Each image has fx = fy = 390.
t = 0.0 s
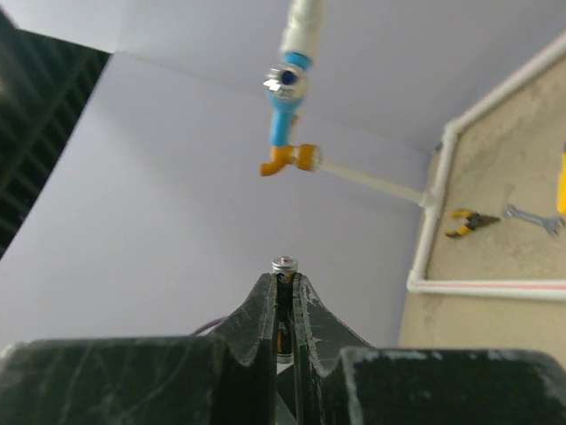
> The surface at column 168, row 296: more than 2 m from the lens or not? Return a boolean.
False
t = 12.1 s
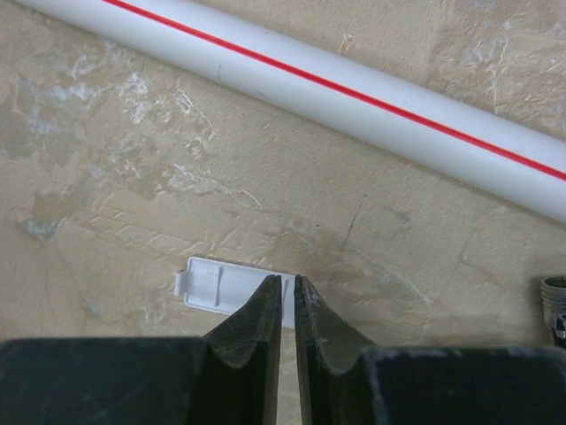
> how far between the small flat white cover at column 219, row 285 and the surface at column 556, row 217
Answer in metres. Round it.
About 0.14 m apart.
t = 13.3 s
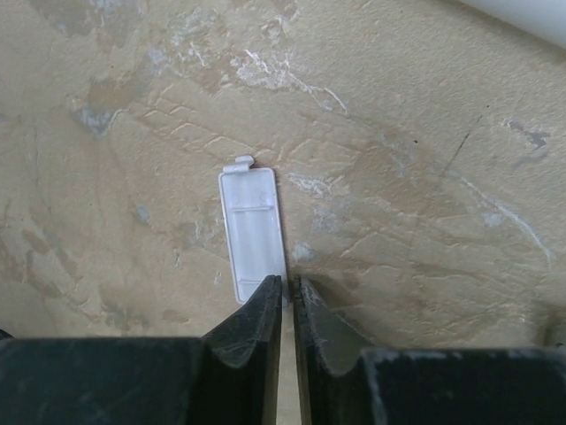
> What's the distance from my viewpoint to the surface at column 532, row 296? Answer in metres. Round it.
Around 0.12 m.
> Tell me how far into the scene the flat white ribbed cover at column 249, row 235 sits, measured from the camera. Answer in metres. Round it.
It's roughly 0.15 m from the lens.
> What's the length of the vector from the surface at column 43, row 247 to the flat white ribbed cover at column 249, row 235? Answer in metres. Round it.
They're about 0.12 m apart.
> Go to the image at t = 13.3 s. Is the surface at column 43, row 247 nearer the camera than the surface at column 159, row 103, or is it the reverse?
The closer one is the surface at column 159, row 103.
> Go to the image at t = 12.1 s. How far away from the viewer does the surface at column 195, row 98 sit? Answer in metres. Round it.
That's 0.17 m.
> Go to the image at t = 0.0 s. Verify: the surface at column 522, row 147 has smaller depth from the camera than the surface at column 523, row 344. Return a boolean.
False
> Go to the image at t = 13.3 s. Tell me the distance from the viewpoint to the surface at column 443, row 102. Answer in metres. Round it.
The camera is 0.12 m from the surface at column 443, row 102.
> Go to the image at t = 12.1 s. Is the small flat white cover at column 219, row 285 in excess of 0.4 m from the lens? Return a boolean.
False
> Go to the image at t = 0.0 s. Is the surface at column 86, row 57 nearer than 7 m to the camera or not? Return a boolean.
True
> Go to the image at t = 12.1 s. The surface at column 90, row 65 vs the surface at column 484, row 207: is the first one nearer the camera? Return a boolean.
False
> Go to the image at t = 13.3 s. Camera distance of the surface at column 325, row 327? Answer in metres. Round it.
It's roughly 0.09 m from the lens.
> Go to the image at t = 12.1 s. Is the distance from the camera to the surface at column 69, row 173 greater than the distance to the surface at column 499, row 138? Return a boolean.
True
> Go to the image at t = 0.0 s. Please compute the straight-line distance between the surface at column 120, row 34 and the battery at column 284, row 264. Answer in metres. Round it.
About 1.03 m apart.
